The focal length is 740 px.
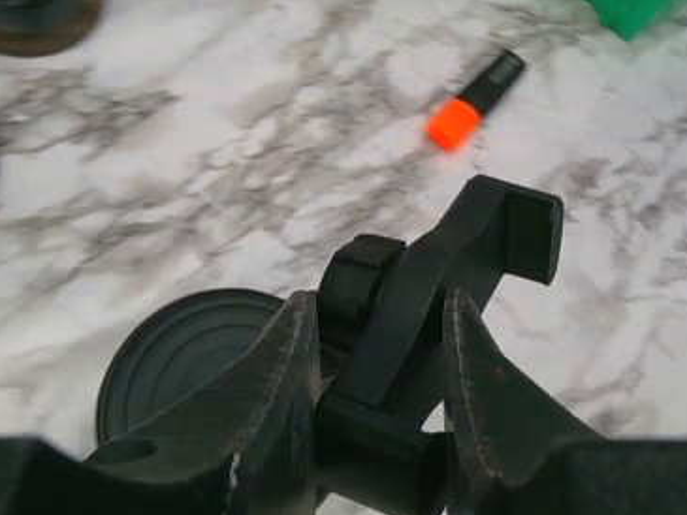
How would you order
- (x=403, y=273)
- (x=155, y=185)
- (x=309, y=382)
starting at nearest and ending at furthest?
(x=309, y=382), (x=403, y=273), (x=155, y=185)

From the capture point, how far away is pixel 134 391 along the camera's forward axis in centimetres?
31.9

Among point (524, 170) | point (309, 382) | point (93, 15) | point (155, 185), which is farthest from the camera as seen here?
point (524, 170)

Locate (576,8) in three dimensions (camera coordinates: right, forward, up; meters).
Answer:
(0.194, 0.587, 0.208)

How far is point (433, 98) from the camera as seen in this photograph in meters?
0.519

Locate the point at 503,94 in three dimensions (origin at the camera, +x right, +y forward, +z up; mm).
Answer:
(115, 517, 117)

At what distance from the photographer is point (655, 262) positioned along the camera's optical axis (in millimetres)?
508

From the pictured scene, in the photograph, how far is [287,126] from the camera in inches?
19.02

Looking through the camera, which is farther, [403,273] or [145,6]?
[145,6]

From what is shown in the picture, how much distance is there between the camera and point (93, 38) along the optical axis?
0.477 m

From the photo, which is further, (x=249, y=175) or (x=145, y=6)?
(x=145, y=6)

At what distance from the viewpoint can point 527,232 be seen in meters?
0.170

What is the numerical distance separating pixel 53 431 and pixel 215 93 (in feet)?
0.731

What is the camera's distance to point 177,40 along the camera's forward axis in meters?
0.490

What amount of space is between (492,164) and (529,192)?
0.351 meters

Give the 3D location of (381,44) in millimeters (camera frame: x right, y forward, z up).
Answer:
(27, 527, 155)

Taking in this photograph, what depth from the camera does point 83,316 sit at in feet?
1.349

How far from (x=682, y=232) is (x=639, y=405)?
5.62 inches

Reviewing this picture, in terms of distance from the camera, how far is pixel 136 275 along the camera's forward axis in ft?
1.396

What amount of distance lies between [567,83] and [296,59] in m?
0.211

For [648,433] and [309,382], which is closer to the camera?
[309,382]

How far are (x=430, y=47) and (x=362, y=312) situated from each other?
0.432m

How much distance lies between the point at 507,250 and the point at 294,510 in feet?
0.297
